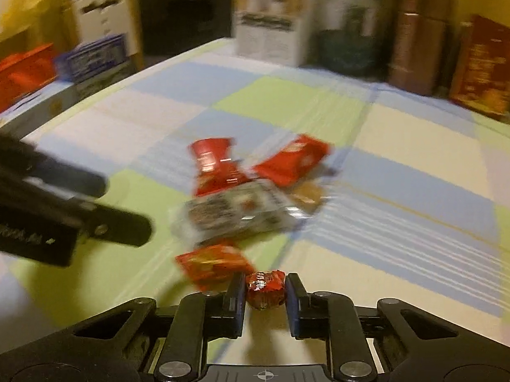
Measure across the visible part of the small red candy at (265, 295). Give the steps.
True span ~ 1.6 cm
Endpoints: (265, 271), (265, 309)
Span in the image = 309 - 271 = 38 px
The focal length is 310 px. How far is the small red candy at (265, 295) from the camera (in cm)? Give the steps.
Depth = focal length * true span / span in the image = 310 * 1.6 / 38 = 13.1 cm
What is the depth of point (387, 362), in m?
0.070
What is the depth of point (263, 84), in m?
0.431
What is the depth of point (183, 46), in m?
0.786
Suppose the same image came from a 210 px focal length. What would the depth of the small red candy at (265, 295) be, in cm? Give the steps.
Depth = focal length * true span / span in the image = 210 * 1.6 / 38 = 8.8 cm
